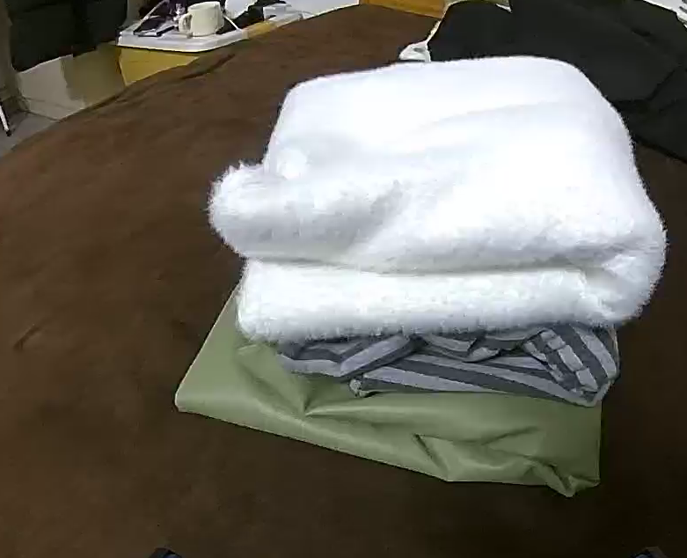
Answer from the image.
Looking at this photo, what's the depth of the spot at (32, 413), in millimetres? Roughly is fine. Around 347 mm.
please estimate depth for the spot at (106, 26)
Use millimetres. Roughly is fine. Estimated at 1406 mm.
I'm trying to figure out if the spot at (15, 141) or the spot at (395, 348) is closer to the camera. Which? Going with the spot at (395, 348).
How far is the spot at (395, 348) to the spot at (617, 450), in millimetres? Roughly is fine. That's roughly 196 mm.
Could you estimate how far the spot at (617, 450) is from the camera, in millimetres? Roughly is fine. Somewhere near 349 mm.
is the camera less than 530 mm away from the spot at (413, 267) yes
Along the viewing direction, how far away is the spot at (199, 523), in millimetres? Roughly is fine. Somewhere near 296 mm.
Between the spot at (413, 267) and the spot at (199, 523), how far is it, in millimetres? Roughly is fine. Close to 198 mm.
